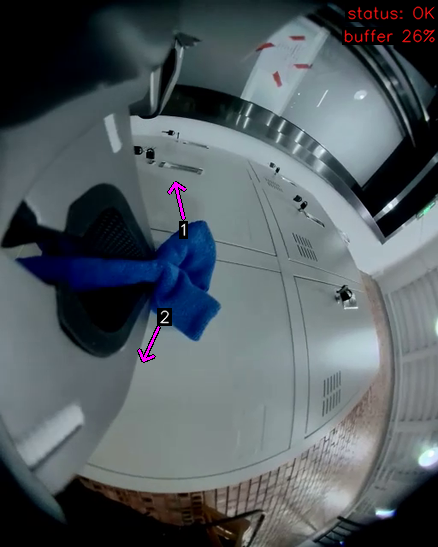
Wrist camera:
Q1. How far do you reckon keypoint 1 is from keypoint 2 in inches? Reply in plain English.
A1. Between keypoint 1 and keypoint 2, the distance is 11.2 inches.

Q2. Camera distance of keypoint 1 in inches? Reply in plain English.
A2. The distance between the lens and keypoint 1 is 8.5 inches.

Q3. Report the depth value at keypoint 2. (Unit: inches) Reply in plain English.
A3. Relative to the camera, keypoint 2 sits at a depth of 3.6 inches.

